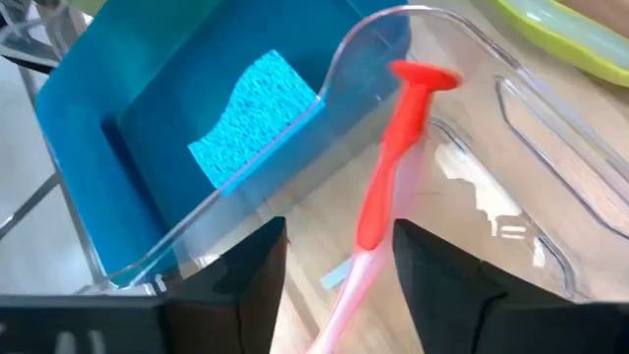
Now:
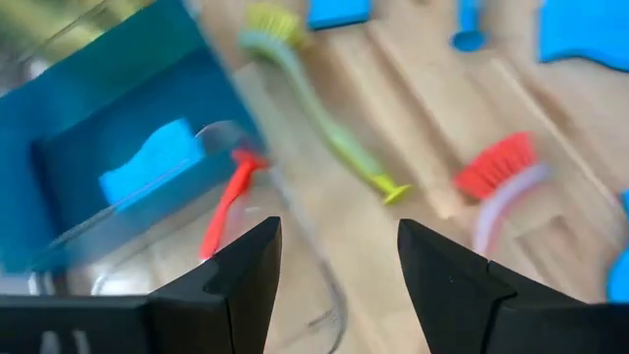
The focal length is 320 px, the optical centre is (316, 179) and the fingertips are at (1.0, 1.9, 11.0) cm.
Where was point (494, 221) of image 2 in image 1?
out of view
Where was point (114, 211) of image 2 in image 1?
[221, 195]
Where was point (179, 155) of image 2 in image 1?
[283, 101]
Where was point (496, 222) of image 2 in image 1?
out of view
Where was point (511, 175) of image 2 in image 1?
out of view
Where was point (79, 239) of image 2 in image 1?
[184, 235]
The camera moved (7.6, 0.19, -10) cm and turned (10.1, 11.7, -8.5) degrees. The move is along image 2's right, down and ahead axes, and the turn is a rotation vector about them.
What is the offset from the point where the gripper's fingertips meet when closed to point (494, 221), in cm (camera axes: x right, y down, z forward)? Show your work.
Match in image 1: out of view, so can't triangulate
Depth: about 25.9 cm
Right of the camera: about 14.6 cm
Down from the camera: about 3.4 cm
Offset = (right, down, depth) - fingertips = (14.6, 3.4, 25.9) - (1.0, 1.9, 11.0) = (13.6, 1.5, 14.9) cm
Would closing now pinch that exact spot? no
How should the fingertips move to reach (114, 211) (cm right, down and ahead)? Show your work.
Match in image 1: (221, 195)
Lens distortion: small
With the camera's turn undone = (221, 195) rotated by (-10.1, -11.7, 8.5) degrees = (135, 235)
Shift in y = 235 - 211 = 24 px
Pixels from centre = 235 - 179 = 56 px
Depth = (focal length * move down - pixels from centre * move ahead) / shift = (320 * 0.19 - 56 * (-10)) / 24 = (60.8 - (-560)) / 24 = 620.8 / 24 = 25.9 cm
Right of the camera: about -16.6 cm
Down from the camera: about 2.6 cm
Offset = (right, down, depth) - fingertips = (-16.6, 2.6, 25.9) - (1.0, 1.9, 11.0) = (-17.6, 0.7, 14.9) cm
Would closing now pinch that exact spot? no
